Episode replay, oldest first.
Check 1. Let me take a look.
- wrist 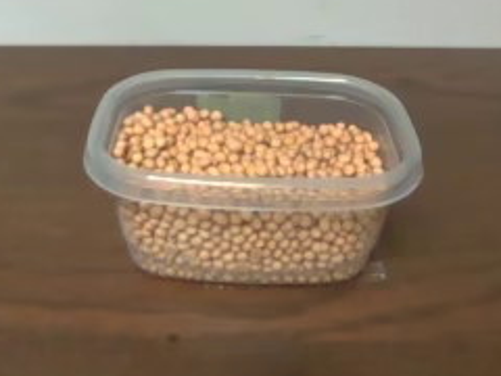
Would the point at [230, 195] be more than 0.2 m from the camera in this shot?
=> yes
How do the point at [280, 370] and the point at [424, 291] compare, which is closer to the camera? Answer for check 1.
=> Comparing how far the point at [280, 370] and the point at [424, 291] are from the camera, the nearer is the point at [280, 370].
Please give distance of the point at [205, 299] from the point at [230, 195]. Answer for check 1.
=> From the point at [205, 299] to the point at [230, 195] it is 0.065 m.
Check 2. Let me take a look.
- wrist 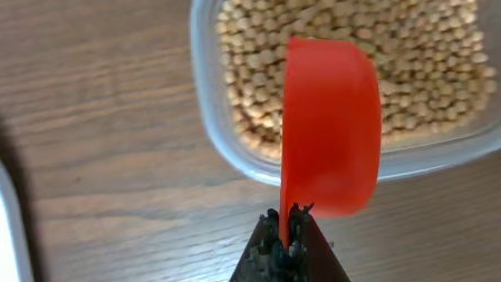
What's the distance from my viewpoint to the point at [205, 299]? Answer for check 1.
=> The camera is separated from the point at [205, 299] by 0.338 m.
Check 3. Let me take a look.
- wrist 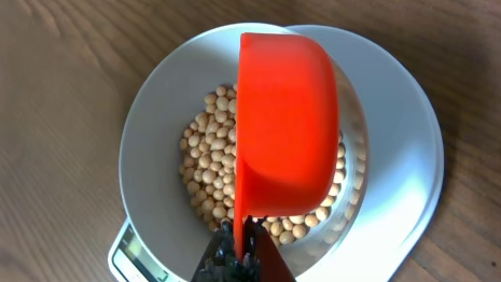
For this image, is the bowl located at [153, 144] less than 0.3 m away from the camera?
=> yes
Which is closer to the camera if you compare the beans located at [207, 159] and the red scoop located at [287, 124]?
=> Between the beans located at [207, 159] and the red scoop located at [287, 124], the one more in the foreground is the red scoop.
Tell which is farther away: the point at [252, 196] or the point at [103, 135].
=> As for the point at [252, 196] and the point at [103, 135], the farther away is the point at [103, 135].
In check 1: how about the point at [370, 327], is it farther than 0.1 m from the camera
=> yes
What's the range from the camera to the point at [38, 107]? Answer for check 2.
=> The point at [38, 107] is at a depth of 0.243 m.
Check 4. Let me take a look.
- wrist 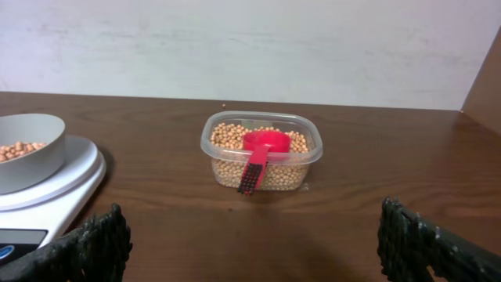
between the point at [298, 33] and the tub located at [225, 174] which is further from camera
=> Between the tub located at [225, 174] and the point at [298, 33], the one that lies farther from the camera is the point at [298, 33].
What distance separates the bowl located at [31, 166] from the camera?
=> The bowl located at [31, 166] appears at a camera distance of 0.268 m.
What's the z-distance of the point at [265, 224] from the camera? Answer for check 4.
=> The point at [265, 224] sits 0.306 m from the camera.
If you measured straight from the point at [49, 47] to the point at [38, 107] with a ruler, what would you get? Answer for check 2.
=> Straight-line distance, the point at [49, 47] to the point at [38, 107]: 0.040 m.
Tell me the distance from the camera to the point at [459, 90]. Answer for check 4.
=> The depth of the point at [459, 90] is 0.624 m.
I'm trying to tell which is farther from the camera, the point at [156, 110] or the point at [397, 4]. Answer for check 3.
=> Of the point at [156, 110] and the point at [397, 4], the one sitting further away is the point at [397, 4].
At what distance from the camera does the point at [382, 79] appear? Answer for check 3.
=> Relative to the camera, the point at [382, 79] sits at a depth of 0.178 m.
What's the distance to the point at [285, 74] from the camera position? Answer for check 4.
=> The range from the camera to the point at [285, 74] is 0.589 m.
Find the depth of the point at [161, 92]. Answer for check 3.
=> The point at [161, 92] is at a depth of 0.182 m.
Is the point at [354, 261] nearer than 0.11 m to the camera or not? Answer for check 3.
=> no
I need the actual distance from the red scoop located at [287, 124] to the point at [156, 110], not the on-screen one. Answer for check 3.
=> The vector from the red scoop located at [287, 124] to the point at [156, 110] has a length of 0.110 m.
